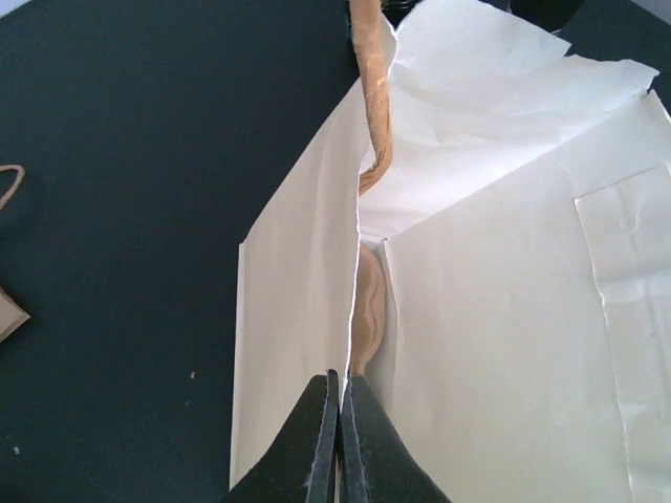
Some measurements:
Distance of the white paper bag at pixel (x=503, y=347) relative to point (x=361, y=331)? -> 10.4 centimetres
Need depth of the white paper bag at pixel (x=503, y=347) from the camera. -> 26.1 centimetres
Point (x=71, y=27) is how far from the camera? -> 47.3 centimetres
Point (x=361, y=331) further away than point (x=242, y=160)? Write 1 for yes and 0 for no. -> 0
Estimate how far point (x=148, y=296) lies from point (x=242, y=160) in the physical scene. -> 16.3 centimetres
